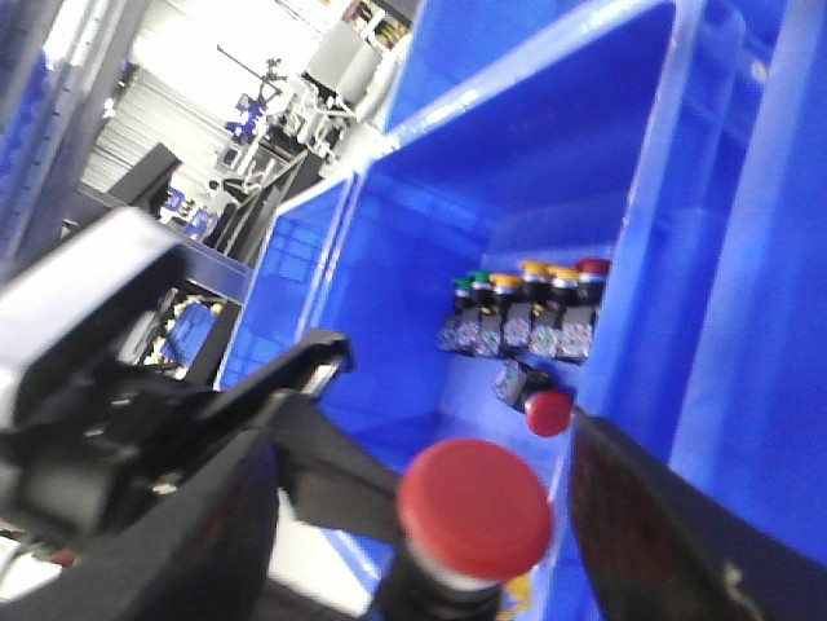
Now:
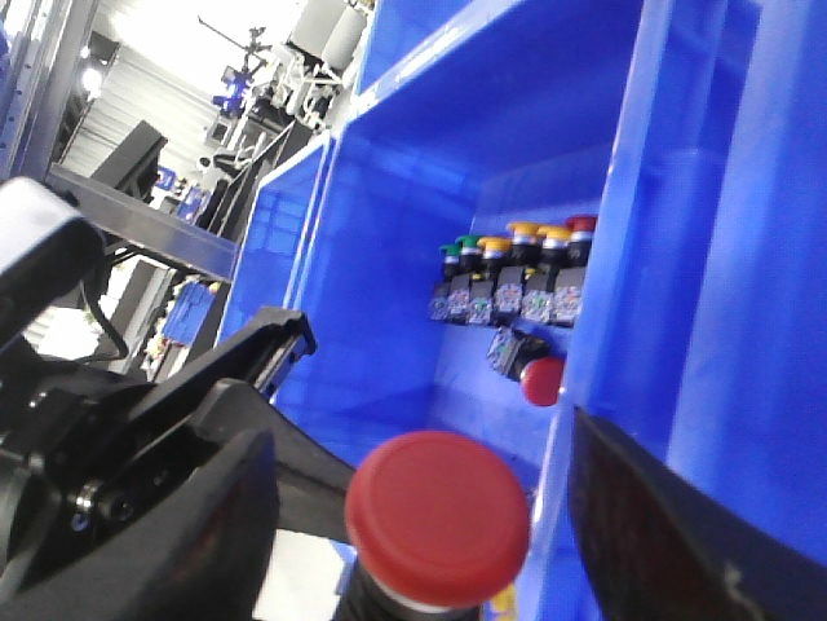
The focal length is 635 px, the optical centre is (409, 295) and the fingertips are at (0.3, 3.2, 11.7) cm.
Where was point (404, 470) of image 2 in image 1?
[450, 468]
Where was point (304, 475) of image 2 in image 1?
[351, 475]
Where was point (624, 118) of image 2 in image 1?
[640, 178]
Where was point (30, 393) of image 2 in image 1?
[113, 393]
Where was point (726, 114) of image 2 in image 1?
[729, 178]
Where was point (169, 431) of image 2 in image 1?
[232, 432]
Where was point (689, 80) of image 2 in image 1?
[697, 147]
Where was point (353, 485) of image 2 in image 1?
[408, 478]
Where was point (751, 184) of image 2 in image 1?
[748, 243]
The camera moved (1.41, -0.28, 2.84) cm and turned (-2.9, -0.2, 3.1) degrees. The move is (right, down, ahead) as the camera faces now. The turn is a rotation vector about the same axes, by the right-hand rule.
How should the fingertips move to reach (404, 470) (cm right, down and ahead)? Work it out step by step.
Same point in image 1: (450, 468)
Lens distortion: small
Without the rotation = (450, 468) rotated by (2.9, 0.2, -3.1) degrees = (460, 431)
Disparity in x = 460 - 404 = 56 px
Pixels from centre = 460 - 409 = 51 px
Depth = (focal length * move right - pixels from centre * move ahead) / disparity = (635 * 1.41 - 51 * 2.84) / 56 = (895.35 - 144.84) / 56 = 750.51 / 56 = 13.4 cm
Right of the camera = (x - centre x) * depth / focal length = (404 - 409) * 13.4 / 635 = -0.1 cm
Down from the camera = (y - centre y) * depth / focal length = (470 - 295) * 13.4 / 635 = 3.7 cm
Offset = (right, down, depth) - fingertips = (-0.1, 3.7, 13.4) - (0.3, 3.2, 11.7) = (-0.4, 0.5, 1.7) cm
Would the fingertips close on that exact spot? maybe
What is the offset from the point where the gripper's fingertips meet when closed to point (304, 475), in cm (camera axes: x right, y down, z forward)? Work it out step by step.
Same point in image 1: (351, 475)
Lens distortion: small
Without the rotation = (351, 475) rotated by (2.9, 0.2, -3.1) degrees = (363, 443)
Disparity in x = 363 - 304 = 59 px
Pixels from centre = 363 - 409 = -46 px
Depth = (focal length * move right - pixels from centre * move ahead) / disparity = (635 * 1.41 - (-46) * 2.84) / 59 = (895.35 - (-130.64)) / 59 = 1025.99 / 59 = 17.4 cm
Right of the camera = (x - centre x) * depth / focal length = (304 - 409) * 17.4 / 635 = -2.9 cm
Down from the camera = (y - centre y) * depth / focal length = (475 - 295) * 17.4 / 635 = 4.9 cm
Offset = (right, down, depth) - fingertips = (-2.9, 4.9, 17.4) - (0.3, 3.2, 11.7) = (-3.2, 1.7, 5.7) cm
Would the fingertips close on that exact spot? no
